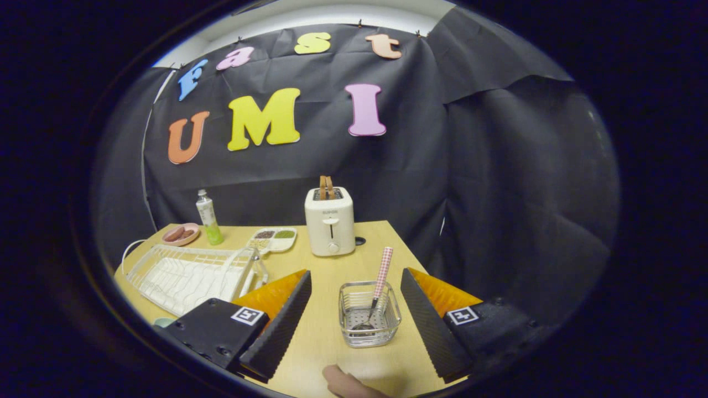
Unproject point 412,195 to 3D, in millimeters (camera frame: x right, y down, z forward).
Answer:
(253, -40, 825)

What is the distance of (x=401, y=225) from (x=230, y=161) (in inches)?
34.58

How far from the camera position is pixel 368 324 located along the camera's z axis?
8.78 inches

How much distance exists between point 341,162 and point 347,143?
95mm

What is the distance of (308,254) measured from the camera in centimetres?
47.4

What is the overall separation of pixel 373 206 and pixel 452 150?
0.505 m

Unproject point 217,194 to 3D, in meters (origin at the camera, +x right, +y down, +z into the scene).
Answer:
(-0.662, -0.045, 0.631)

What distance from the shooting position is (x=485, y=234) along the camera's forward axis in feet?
1.862

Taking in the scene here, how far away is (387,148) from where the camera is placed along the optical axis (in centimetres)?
74.0

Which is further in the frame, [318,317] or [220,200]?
[220,200]

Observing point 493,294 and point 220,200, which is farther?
point 220,200

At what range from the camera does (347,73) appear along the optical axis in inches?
23.28

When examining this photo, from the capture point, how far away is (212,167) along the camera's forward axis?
0.590 meters

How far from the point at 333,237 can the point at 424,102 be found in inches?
31.54

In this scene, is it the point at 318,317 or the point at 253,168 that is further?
the point at 253,168

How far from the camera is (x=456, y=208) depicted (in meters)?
0.778

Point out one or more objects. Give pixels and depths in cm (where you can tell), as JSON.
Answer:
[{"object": "clear square basket", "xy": [369, 314]}, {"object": "pink checked handle", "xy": [381, 276], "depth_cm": 20.4}, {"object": "wooden table", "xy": [381, 237], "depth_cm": 59.0}, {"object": "white wire dish rack", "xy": [188, 273]}]

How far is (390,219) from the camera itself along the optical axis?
842mm
